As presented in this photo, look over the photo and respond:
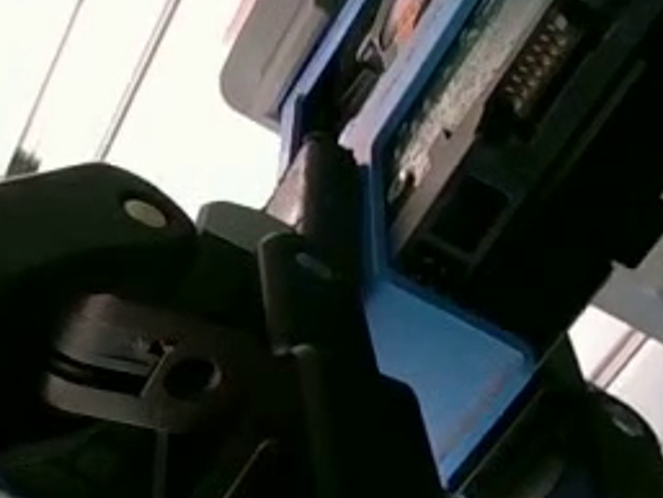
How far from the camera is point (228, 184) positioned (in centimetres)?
31.5

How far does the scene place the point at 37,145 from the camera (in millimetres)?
311

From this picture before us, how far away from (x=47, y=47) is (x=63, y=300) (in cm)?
21.1

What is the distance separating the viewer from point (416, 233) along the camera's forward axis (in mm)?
123

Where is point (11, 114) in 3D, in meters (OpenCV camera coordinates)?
(-0.095, -0.039, 0.306)

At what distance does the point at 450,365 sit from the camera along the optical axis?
126 mm

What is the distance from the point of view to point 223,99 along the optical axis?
302 mm

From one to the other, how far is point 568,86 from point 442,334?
32 millimetres

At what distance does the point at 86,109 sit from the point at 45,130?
0.049ft

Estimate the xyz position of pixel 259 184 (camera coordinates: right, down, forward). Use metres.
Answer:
(-0.022, -0.019, 0.315)

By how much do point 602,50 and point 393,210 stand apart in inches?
1.42

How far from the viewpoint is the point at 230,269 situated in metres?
0.118

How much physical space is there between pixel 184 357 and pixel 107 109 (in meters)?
0.209

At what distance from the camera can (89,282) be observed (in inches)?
4.09

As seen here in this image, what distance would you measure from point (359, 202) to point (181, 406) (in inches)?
1.78

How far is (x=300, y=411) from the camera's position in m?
0.091

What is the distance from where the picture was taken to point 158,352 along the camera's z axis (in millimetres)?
108

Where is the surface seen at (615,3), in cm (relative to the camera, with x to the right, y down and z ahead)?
(3.0, -2.6, 11.0)
